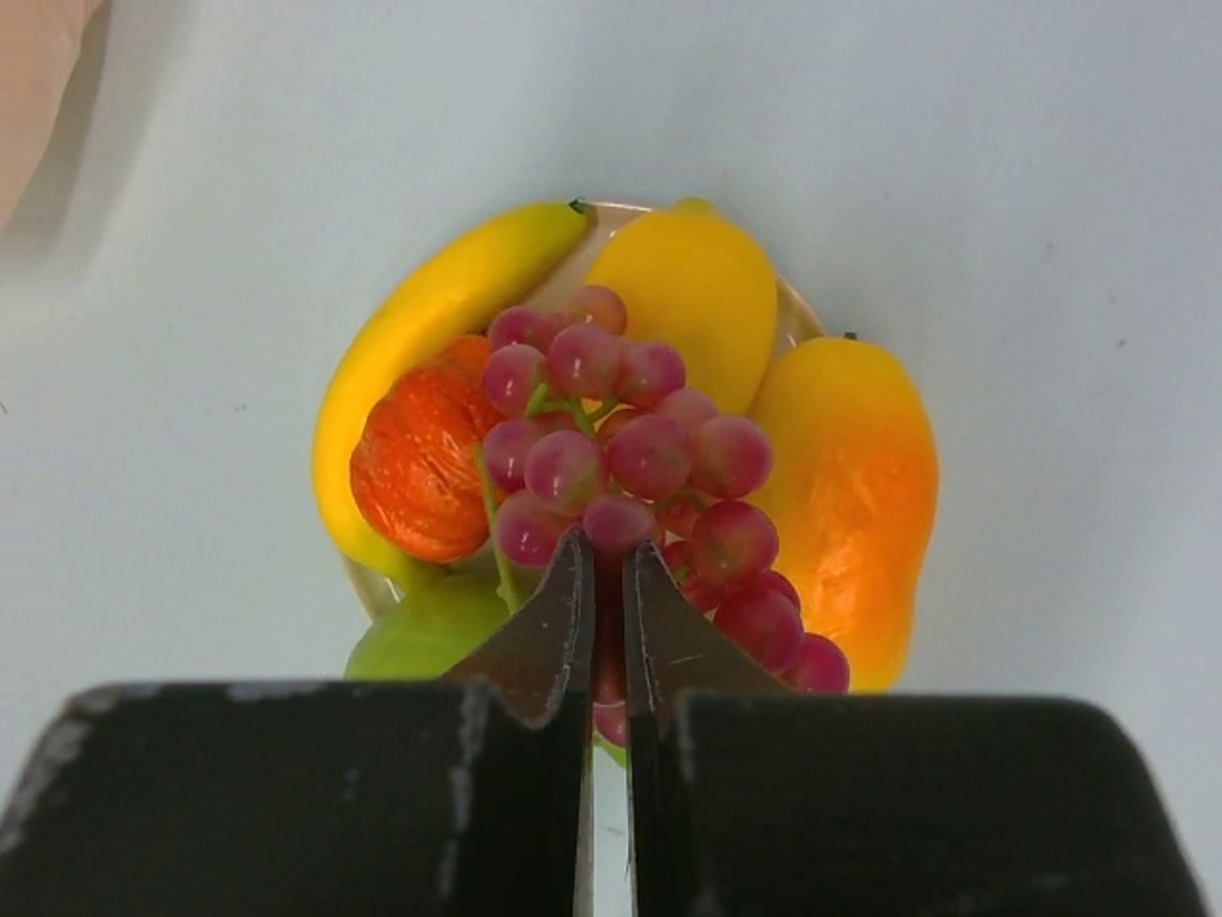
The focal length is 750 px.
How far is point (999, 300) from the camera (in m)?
0.273
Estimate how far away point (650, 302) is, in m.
0.224
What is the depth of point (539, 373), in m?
0.176
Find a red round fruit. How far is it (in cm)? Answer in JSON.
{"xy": [421, 459], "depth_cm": 22.6}
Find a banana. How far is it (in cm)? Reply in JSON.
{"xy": [430, 316], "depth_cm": 26.3}
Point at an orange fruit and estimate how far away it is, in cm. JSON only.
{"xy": [850, 497], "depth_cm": 22.4}
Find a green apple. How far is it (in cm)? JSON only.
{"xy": [430, 631], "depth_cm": 24.3}
